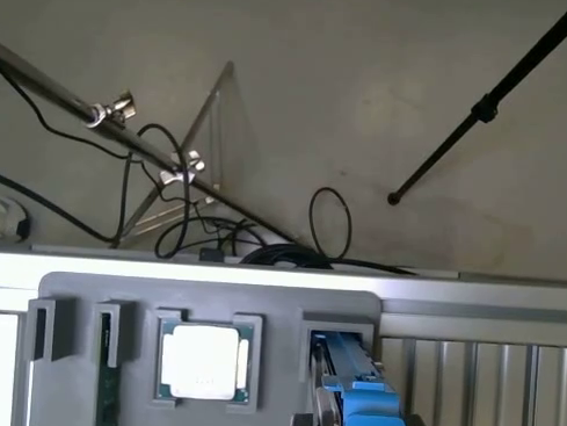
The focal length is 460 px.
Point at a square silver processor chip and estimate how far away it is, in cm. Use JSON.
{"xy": [200, 352], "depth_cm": 26.1}
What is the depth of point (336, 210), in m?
1.131
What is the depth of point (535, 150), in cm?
115.6
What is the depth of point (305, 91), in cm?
113.6
